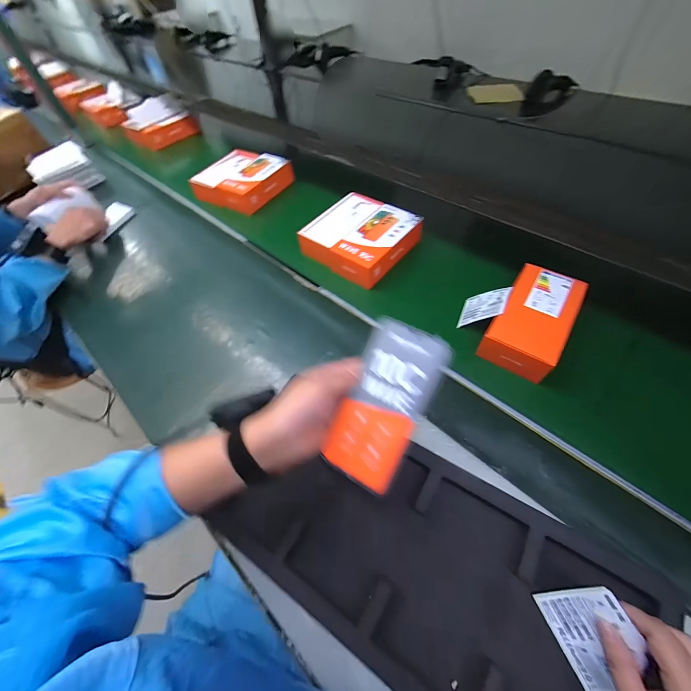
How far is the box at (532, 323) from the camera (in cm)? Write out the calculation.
Edges: (557, 273), (511, 372)
Actual size across the view ≈ 17.9 cm
Apparent size = sqrt((557 - 511)^2 + (372 - 273)^2) = 109 px
Focal length ≈ 300 px
Distance = focal length * actual size / apparent size = 300 * 17.9 / 109 = 49.3 cm
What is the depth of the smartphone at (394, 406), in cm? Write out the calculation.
Edges: (420, 330), (348, 478)
Actual size across the view ≈ 17.6 cm
Apparent size = sqrt((420 - 348)^2 + (478 - 330)^2) = 165 px
Distance = focal length * actual size / apparent size = 300 * 17.6 / 165 = 32.0 cm
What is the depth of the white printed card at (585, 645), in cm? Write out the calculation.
Edges: (559, 590), (615, 690)
Actual size across the view ≈ 10.6 cm
Apparent size = sqrt((615 - 559)^2 + (690 - 590)^2) = 115 px
Distance = focal length * actual size / apparent size = 300 * 10.6 / 115 = 27.7 cm
